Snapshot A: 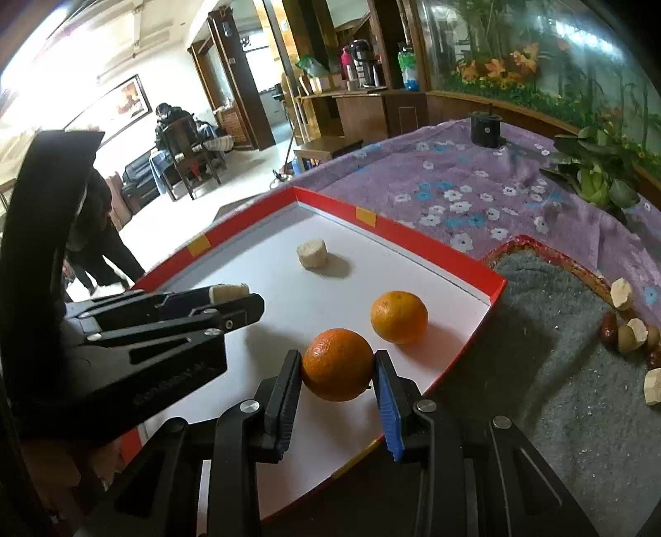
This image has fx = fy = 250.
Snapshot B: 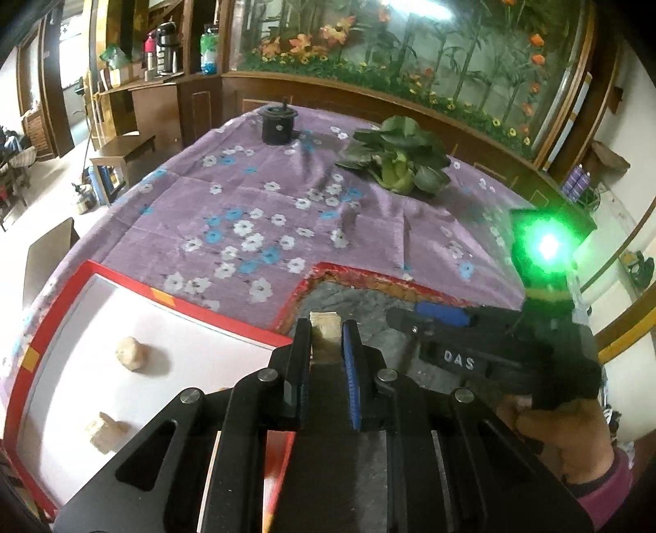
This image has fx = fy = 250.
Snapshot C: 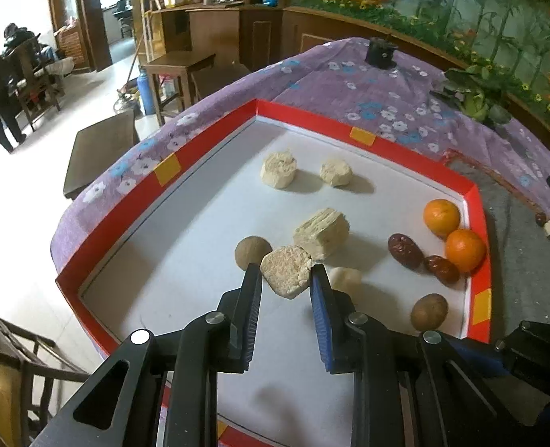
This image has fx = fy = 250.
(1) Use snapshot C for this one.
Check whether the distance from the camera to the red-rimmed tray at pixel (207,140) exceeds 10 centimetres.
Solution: Yep.
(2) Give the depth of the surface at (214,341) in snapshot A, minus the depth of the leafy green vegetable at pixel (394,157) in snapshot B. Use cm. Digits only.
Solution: -24.5
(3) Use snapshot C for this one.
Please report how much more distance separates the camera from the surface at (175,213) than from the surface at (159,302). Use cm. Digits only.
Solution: 4.2
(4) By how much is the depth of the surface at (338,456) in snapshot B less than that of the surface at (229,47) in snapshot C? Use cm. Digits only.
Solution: 105.5
